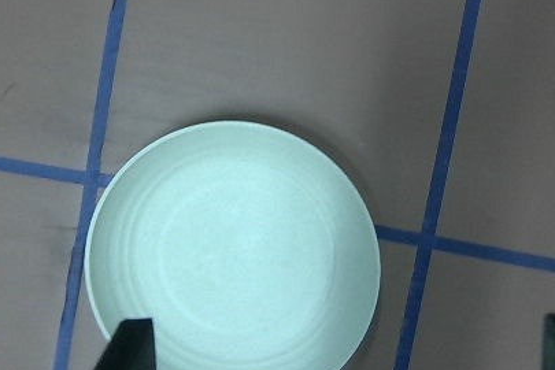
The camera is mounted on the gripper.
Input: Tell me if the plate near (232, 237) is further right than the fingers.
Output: No.
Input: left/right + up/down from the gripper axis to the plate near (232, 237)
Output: The gripper should go 5.8 cm left and 6.8 cm down.
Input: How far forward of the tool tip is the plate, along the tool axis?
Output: That'd be 28.5 cm.
